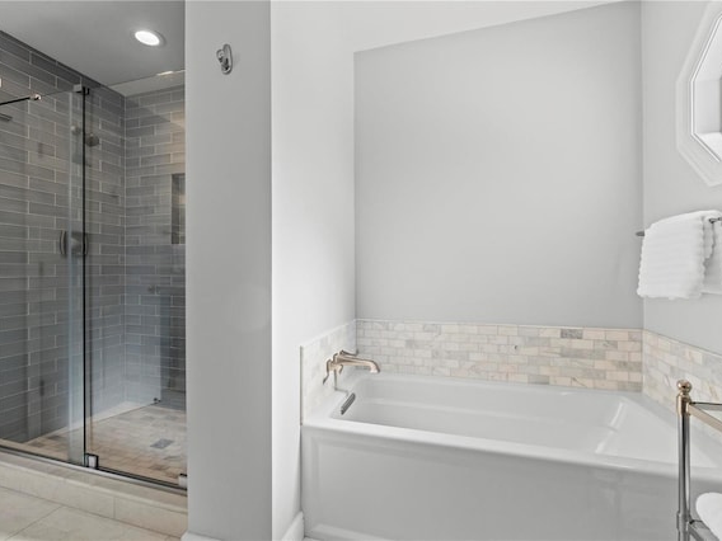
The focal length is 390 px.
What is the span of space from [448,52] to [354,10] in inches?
24.0

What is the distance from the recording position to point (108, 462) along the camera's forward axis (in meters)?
1.94

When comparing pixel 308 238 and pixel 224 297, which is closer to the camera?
pixel 224 297

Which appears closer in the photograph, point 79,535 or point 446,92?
point 79,535

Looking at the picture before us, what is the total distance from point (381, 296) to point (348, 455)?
1084mm

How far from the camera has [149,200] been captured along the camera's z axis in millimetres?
1988

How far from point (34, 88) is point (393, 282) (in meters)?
2.64

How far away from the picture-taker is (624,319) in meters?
2.15

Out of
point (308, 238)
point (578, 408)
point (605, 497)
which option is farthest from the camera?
point (578, 408)

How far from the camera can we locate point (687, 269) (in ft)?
4.97

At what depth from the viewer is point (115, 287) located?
2.08 m

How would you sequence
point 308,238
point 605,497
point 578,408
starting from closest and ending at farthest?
1. point 605,497
2. point 308,238
3. point 578,408

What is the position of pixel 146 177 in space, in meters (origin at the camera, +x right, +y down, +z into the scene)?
(-1.11, -0.48, 1.99)

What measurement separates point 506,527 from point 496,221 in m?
1.51

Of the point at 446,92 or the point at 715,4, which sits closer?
the point at 715,4

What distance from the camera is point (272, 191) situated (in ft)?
4.73

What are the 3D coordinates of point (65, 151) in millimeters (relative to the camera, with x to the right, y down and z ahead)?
(-1655, -665, 2132)

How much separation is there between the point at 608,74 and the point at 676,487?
195 cm

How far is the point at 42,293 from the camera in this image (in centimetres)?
220

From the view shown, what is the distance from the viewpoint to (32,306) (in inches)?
86.9

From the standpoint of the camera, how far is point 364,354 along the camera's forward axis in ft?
8.26

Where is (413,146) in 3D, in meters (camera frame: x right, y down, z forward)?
(0.32, -0.76, 2.44)

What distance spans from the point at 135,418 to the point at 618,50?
3.20 m
